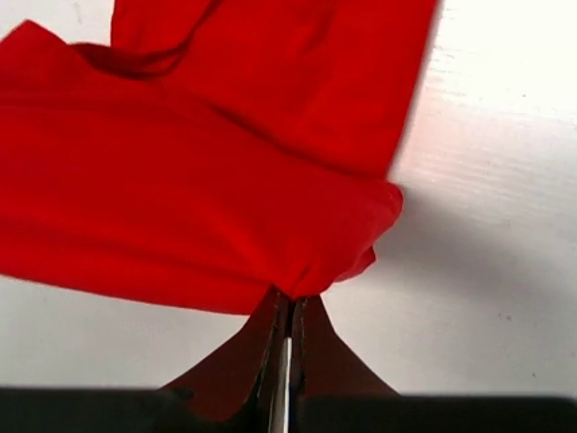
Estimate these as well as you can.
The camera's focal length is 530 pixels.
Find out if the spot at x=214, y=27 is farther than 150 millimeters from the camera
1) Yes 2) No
1) Yes
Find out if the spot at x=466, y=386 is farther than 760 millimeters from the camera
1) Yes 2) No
2) No
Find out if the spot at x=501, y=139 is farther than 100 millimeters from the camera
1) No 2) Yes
2) Yes
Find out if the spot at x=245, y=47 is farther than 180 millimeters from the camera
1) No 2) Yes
2) Yes
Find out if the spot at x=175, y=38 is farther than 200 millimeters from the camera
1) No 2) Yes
2) Yes
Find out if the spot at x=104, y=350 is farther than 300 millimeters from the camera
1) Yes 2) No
1) Yes
